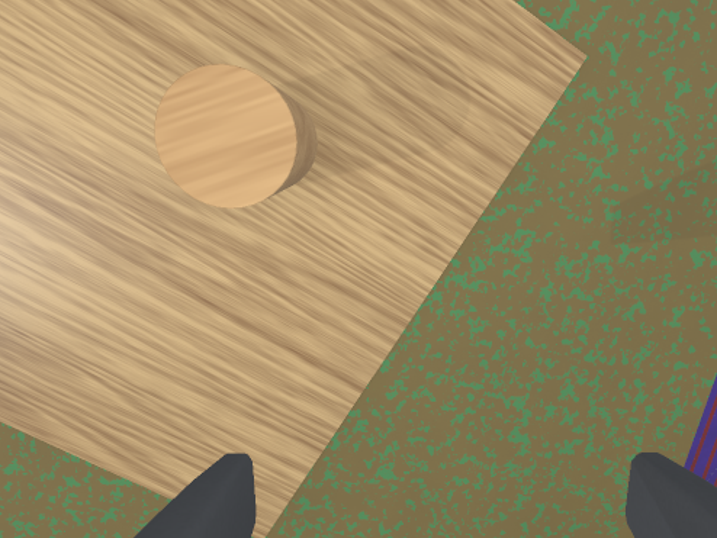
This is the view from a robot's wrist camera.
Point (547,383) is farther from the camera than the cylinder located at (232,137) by 10 centimeters.
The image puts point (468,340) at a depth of 24 centimeters.
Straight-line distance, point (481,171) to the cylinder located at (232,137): 12 centimeters.
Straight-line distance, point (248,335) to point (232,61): 13 centimeters.
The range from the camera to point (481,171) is 22 centimeters.
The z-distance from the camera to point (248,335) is 24 centimeters.
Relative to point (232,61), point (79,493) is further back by 6 centimeters.
